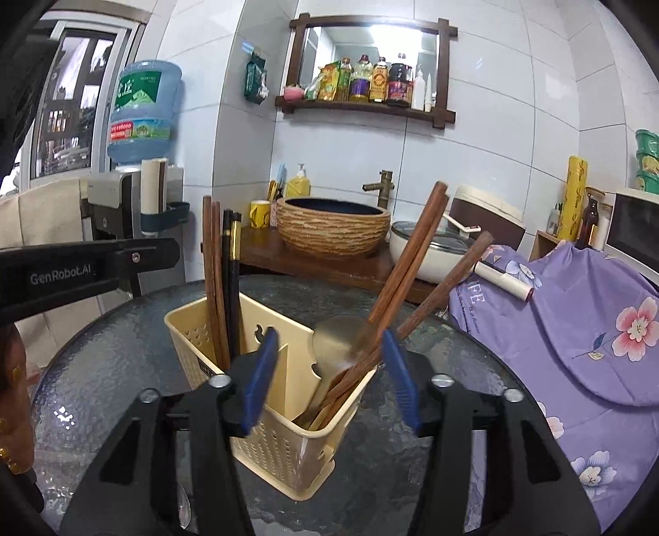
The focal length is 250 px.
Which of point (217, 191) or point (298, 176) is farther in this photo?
point (298, 176)

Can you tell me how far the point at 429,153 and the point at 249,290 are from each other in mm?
878

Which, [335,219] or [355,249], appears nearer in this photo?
[335,219]

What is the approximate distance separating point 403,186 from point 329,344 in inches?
39.00

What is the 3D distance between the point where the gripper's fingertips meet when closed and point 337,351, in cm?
1.4

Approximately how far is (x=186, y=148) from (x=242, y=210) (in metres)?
0.36

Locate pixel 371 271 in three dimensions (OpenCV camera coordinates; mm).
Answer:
(120, 15, 719)

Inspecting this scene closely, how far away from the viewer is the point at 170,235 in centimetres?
82.3

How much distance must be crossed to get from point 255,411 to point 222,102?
36.70 inches

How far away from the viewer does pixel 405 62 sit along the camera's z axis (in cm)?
73.2

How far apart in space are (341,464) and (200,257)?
35.24 inches

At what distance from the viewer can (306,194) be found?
3.558 feet

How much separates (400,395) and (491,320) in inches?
24.55

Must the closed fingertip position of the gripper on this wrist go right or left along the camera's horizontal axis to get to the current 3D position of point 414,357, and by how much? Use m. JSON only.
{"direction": "right", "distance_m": 0.032}

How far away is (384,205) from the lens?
38.10 inches

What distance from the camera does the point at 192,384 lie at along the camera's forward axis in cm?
17.0

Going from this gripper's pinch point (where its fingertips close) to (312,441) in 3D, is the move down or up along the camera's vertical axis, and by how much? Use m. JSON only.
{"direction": "down", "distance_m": 0.047}

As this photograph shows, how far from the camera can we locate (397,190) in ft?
3.32

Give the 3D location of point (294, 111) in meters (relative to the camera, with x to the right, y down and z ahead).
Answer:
(-0.160, -0.714, 1.010)

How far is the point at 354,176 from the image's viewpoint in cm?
104.1

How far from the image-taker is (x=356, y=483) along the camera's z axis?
0.18 m

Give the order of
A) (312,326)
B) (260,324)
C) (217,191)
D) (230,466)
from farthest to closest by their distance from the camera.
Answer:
(217,191)
(312,326)
(260,324)
(230,466)

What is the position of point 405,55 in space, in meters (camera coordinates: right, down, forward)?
(0.309, -0.855, 0.729)

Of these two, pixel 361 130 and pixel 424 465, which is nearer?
pixel 424 465

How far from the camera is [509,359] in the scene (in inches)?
18.59

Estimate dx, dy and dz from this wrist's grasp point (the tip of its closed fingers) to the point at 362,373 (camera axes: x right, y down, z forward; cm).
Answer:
(1.8, 2.6, 0.9)

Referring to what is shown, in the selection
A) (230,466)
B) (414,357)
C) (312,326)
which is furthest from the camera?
(312,326)
